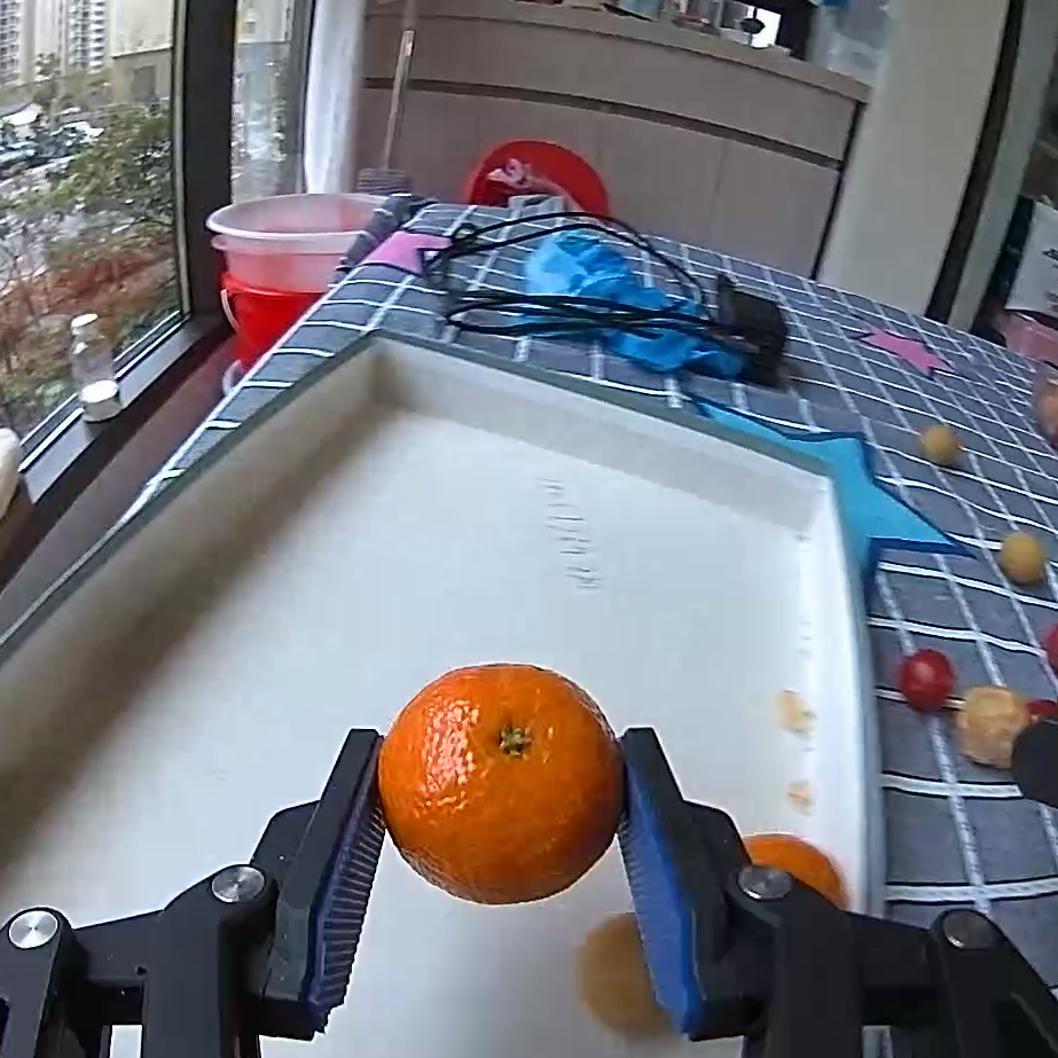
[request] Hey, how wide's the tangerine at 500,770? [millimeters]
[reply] approx. 36 mm
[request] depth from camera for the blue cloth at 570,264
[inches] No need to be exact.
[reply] approx. 17 in
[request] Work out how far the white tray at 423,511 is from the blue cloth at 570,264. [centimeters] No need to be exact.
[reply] approx. 26 cm
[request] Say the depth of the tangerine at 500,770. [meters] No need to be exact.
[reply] approx. 0.09 m
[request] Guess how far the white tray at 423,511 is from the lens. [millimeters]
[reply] approx. 254 mm
